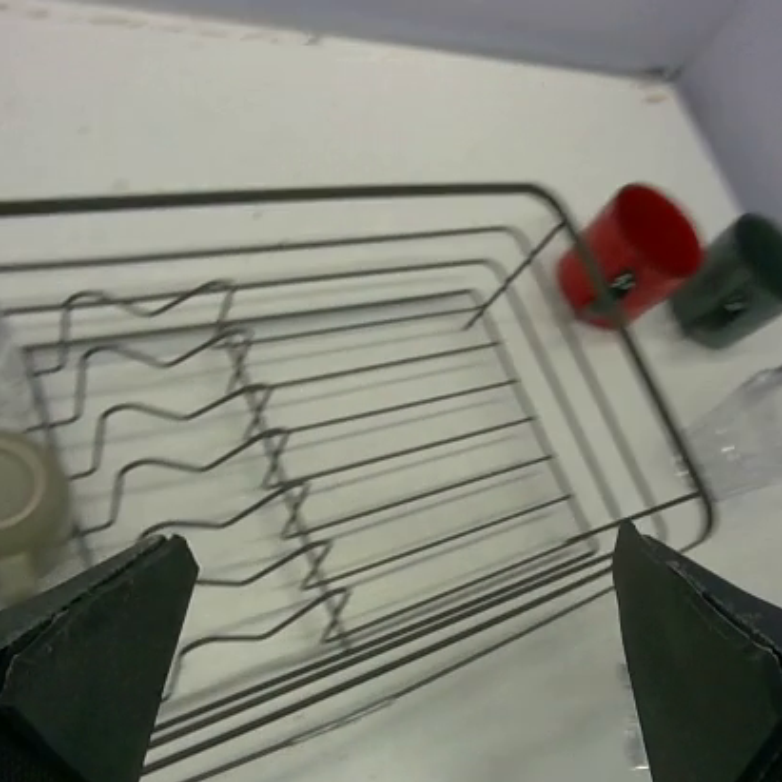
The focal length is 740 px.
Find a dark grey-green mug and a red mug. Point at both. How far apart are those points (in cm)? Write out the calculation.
Dark grey-green mug: pixel (754, 276), depth ≈ 59.8 cm
Red mug: pixel (653, 223), depth ≈ 60.6 cm
Offset across the image ≈ 9.2 cm
Depth offset = 60.6 - 59.8 = 0.8 cm
Straight-line distance = √(offset across the image² + depth offset²) = √(9.2² + 0.8²) = 9.2 cm
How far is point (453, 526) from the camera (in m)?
0.487
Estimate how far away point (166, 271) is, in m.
0.468
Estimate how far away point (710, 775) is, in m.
0.098
